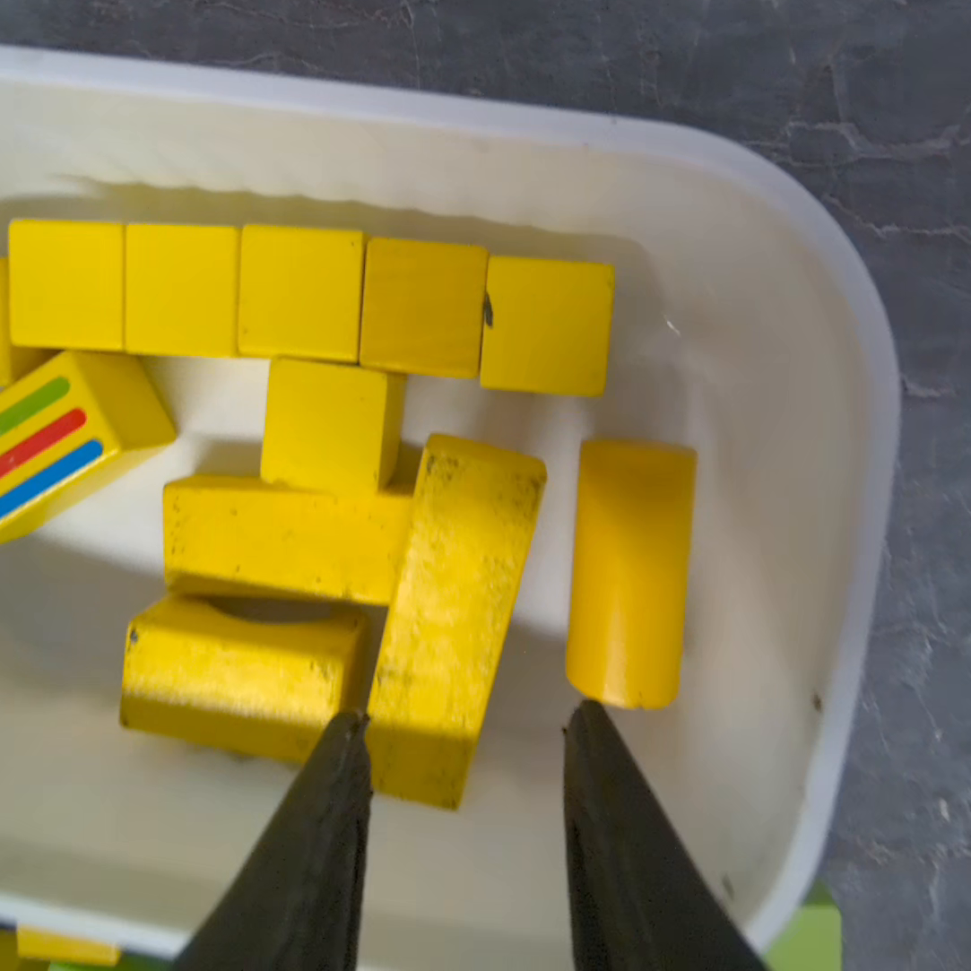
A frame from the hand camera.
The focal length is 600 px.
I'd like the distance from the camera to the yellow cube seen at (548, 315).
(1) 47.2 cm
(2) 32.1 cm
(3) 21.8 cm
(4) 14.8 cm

4

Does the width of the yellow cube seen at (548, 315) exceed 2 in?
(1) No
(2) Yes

1

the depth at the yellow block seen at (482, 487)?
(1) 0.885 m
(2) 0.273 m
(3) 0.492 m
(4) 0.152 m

4

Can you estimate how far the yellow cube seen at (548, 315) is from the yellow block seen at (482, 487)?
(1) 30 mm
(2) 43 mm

2

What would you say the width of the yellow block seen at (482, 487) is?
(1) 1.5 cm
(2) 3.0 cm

2

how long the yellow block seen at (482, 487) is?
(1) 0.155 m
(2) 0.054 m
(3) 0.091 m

3

